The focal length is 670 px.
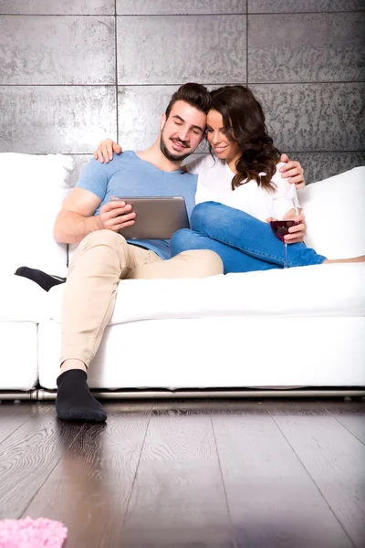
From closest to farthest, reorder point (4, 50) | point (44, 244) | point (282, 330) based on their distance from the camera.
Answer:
1. point (282, 330)
2. point (44, 244)
3. point (4, 50)

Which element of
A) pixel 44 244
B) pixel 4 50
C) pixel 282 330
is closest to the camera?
pixel 282 330

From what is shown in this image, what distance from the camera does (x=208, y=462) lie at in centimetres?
152

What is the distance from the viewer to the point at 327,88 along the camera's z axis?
4098 millimetres

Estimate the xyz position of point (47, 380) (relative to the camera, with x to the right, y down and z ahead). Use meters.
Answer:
(-0.47, 0.37, 2.36)

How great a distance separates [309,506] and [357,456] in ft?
1.31

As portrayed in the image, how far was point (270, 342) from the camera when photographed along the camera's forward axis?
7.64 ft

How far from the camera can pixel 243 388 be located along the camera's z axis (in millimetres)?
2428

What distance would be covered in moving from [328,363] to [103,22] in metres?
2.71

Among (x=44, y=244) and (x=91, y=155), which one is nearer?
(x=44, y=244)

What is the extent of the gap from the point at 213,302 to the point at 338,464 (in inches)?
36.7

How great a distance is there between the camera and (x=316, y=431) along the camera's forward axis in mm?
1828

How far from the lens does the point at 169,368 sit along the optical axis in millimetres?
2320

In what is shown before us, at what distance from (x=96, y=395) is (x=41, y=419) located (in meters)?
0.33

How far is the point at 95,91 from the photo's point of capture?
411 cm

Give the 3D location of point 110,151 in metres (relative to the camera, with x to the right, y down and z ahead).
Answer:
(-0.34, -0.58, 3.15)

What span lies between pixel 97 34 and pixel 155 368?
2534 mm

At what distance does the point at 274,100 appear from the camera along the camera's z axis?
13.5 feet

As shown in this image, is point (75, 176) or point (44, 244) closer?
point (44, 244)

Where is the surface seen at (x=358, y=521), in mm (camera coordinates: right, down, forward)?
(294, 413, 1122)

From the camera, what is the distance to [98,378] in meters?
2.33

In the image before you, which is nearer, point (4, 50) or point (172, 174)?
point (172, 174)

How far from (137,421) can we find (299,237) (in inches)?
40.2
